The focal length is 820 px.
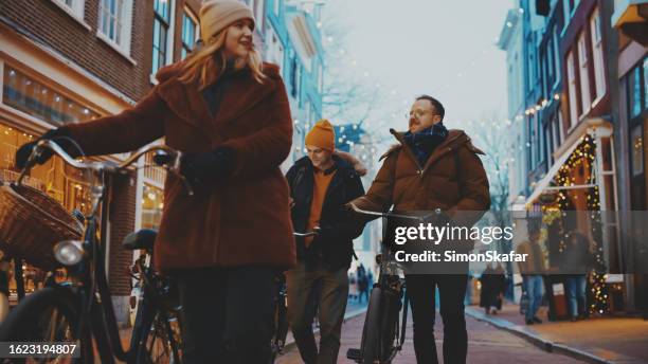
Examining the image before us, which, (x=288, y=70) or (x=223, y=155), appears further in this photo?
(x=288, y=70)

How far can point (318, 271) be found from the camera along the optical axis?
5.89m

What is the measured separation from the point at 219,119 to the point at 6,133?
705cm

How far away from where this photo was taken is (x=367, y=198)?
5523mm

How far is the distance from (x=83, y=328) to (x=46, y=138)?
2.44 feet

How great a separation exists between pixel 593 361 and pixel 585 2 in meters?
14.6

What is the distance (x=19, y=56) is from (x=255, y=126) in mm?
7291

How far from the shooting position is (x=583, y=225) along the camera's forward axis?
61.7ft

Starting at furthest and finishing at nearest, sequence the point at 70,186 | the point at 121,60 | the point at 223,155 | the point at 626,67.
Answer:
1. the point at 626,67
2. the point at 121,60
3. the point at 70,186
4. the point at 223,155

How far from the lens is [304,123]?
1401 inches

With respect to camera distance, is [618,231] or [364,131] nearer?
[618,231]

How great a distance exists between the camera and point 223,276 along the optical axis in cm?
337

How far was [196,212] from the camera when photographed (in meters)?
3.30

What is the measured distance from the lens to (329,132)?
6.28 m

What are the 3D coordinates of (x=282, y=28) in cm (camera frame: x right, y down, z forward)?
(-163, -601, 3216)

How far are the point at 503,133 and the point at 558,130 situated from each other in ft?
62.7

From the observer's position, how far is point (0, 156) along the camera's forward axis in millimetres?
9344

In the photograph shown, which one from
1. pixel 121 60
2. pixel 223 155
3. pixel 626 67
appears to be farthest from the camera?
pixel 626 67

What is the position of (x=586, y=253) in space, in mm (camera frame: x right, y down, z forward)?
(5099, 1391, 16031)

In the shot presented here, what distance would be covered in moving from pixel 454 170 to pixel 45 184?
6.65 m

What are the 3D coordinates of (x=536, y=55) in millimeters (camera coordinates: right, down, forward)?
(8081, -4816, 31359)

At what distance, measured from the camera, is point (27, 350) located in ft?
9.52

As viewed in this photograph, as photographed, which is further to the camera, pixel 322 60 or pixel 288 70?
pixel 322 60
